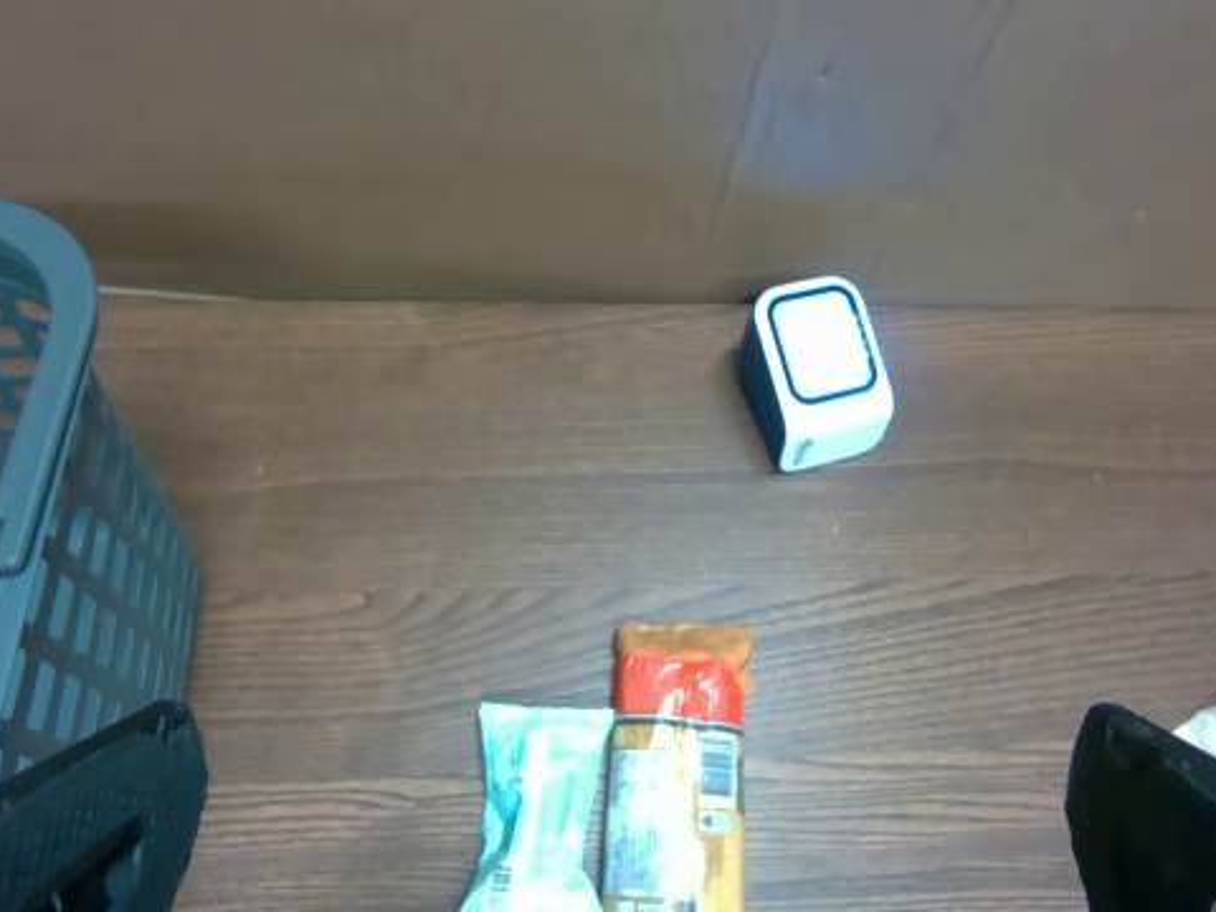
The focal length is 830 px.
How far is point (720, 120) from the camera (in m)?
0.558
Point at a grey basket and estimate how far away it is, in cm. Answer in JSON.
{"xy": [6, 581], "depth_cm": 29.8}
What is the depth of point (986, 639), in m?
0.596
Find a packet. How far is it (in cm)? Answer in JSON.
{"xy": [677, 801], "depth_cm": 50.1}
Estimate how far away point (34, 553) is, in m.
0.302
